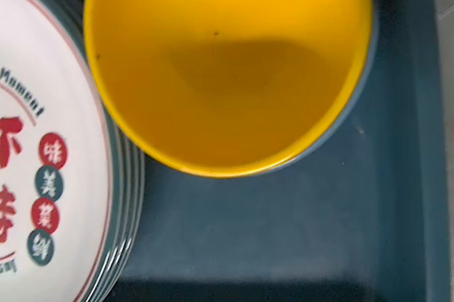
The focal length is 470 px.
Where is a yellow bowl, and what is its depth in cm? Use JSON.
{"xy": [228, 13], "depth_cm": 20.2}
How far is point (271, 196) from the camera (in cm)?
23.6
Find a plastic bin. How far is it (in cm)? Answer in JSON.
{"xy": [249, 273], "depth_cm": 24.3}
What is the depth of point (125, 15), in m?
0.192
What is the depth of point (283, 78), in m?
0.191
